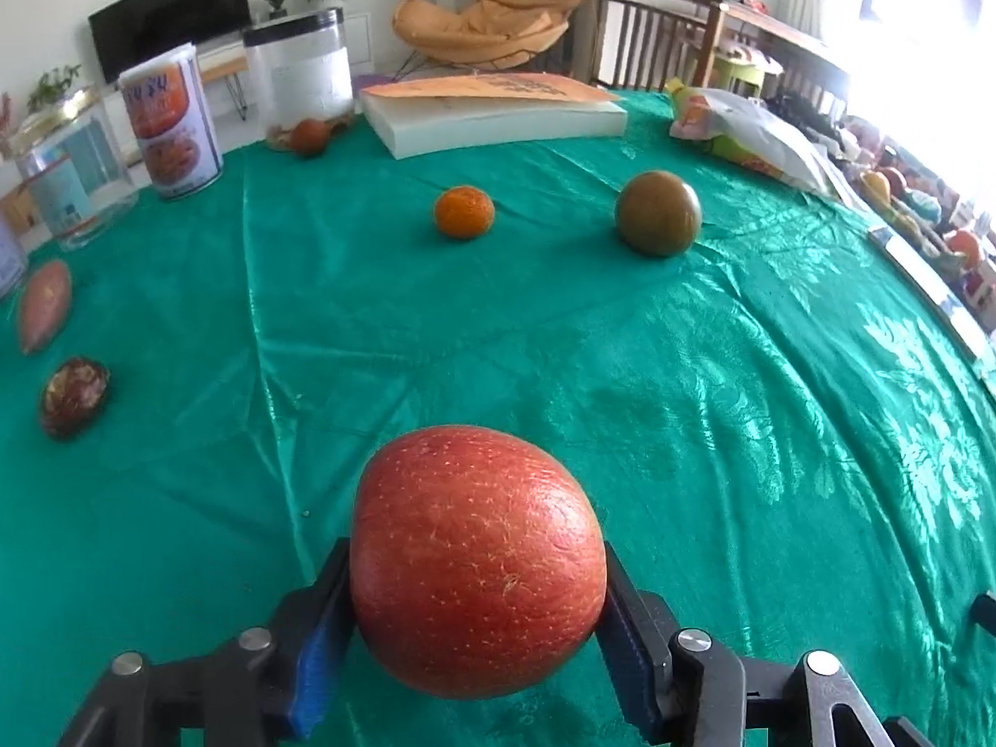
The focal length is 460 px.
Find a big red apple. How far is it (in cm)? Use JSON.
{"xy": [478, 561], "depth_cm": 8.1}
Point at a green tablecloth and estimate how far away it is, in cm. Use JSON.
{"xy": [702, 423], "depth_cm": 17.3}
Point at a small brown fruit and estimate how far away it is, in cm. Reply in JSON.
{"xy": [311, 136], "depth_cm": 28.5}
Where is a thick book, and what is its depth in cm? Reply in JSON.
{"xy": [493, 114], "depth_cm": 28.7}
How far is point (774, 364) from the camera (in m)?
0.192
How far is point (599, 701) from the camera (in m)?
0.119
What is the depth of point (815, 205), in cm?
30.4
